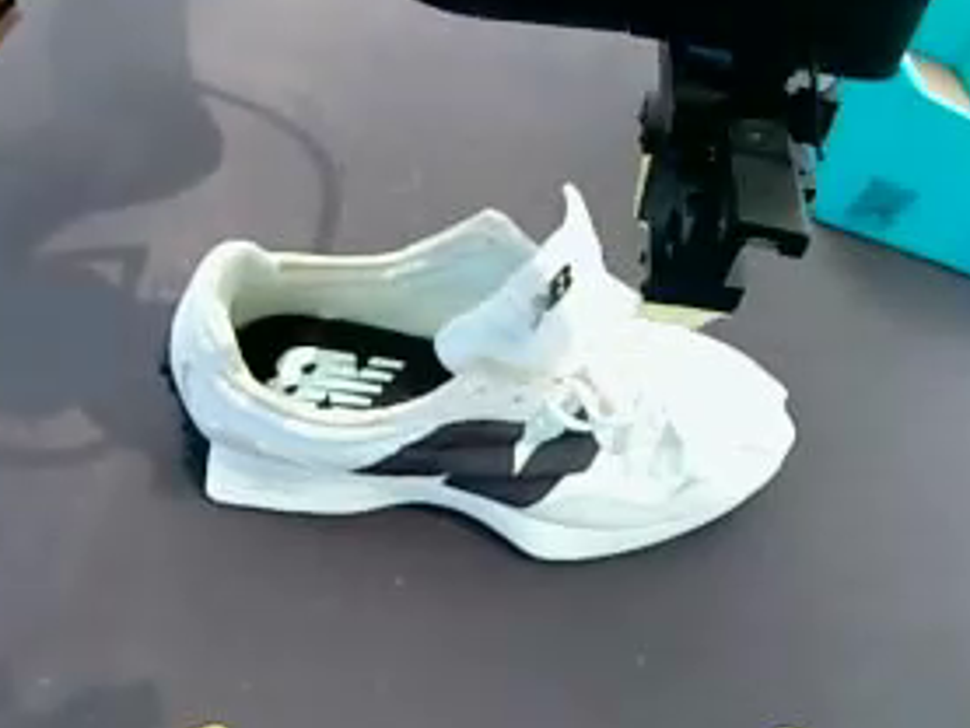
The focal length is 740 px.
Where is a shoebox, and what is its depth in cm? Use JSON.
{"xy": [968, 159], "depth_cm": 39.5}
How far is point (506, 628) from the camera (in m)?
0.332
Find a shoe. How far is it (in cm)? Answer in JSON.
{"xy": [477, 376], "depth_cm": 26.9}
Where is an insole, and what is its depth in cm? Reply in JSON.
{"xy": [330, 365], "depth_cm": 31.8}
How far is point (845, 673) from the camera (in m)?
0.357
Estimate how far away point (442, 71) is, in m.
0.466
